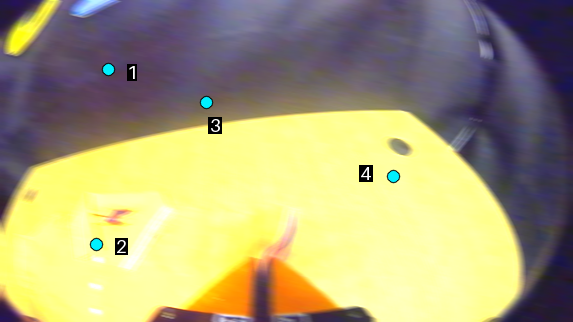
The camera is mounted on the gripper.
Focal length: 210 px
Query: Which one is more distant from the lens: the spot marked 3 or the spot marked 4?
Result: Probably the spot marked 3.
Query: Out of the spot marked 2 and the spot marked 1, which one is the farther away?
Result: The spot marked 1 is further away.
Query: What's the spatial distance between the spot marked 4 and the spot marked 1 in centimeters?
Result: About 52 cm apart.
